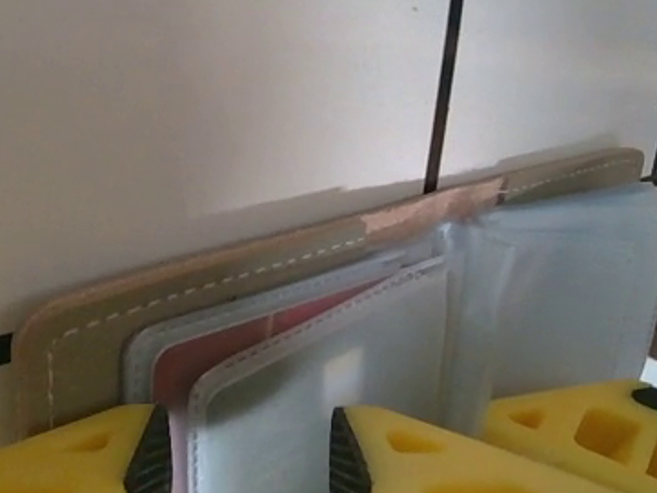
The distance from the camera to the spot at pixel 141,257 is nine centimetres.
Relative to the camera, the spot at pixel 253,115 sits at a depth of ten centimetres.
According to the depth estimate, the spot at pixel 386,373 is thirteen centimetres from the camera.
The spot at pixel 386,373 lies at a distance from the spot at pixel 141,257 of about six centimetres.
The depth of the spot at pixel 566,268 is seventeen centimetres.
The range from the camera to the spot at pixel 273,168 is eleven centimetres.
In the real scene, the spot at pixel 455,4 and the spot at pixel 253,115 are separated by five centimetres, point to point.
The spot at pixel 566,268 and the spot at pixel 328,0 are nine centimetres apart.
